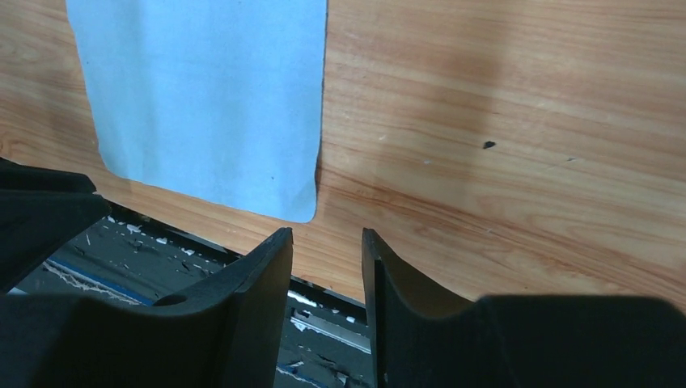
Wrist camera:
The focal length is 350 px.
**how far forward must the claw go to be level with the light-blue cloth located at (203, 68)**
0.067 meters.

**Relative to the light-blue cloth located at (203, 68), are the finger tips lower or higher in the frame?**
Lower.

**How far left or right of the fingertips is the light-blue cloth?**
Left by 0.058 meters.

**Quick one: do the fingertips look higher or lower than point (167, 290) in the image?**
Higher.

